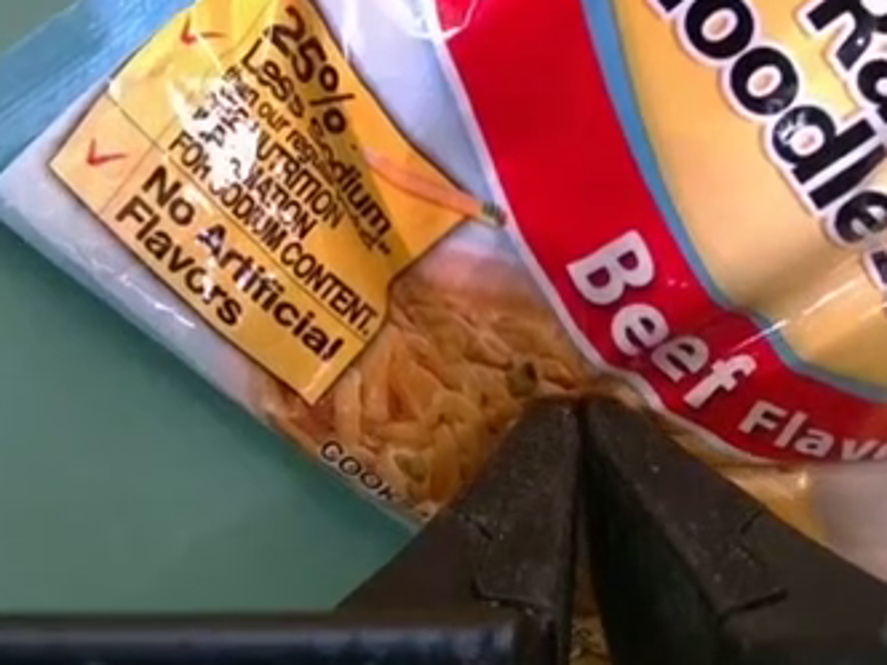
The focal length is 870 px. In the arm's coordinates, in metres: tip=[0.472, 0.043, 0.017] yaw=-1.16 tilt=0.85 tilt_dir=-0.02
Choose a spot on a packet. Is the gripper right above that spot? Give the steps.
Packet: at (500, 372)
Going straight down, the gripper lands at: (581, 434)
Offset right in the picture ≈ -0.016 m
Offset up in the picture ≈ 0.004 m
Picture right, in the arm's axes = (cos(yaw), sin(yaw)) = (cos(-1.16), sin(-1.16)) = (0.399, -0.917)
Picture up, in the arm's axes = (-sin(yaw), cos(yaw)) = (0.917, 0.399)
Move = offset right · picture right + offset up · picture up = -0.016 · (0.399, -0.917) + 0.004 · (0.917, 0.399) = (-0.003, 0.016) m
New position = tip + move = (0.472, 0.043) + (-0.003, 0.016) = (0.469, 0.059) m
Distance to move = √((-0.003)² + 0.016²) = 0.016 m
Lined up (within 0.02 m)? 0.016 < 0.02, so yes
